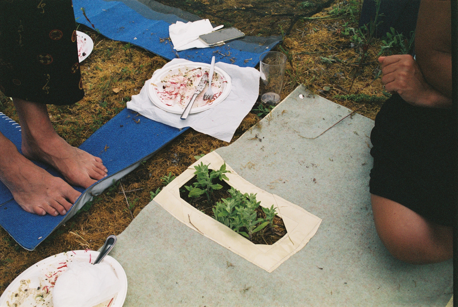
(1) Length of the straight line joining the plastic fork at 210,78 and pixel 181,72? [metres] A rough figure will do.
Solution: 0.10 m
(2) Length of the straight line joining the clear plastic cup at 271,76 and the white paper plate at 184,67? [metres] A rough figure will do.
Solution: 0.27 m
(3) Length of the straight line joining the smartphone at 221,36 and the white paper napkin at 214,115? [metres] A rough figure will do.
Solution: 0.37 m
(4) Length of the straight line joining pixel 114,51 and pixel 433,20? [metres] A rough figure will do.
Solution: 0.94 m
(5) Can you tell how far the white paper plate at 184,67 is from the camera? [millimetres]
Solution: 1131 mm
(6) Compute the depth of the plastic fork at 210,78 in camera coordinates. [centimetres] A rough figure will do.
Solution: 108 cm
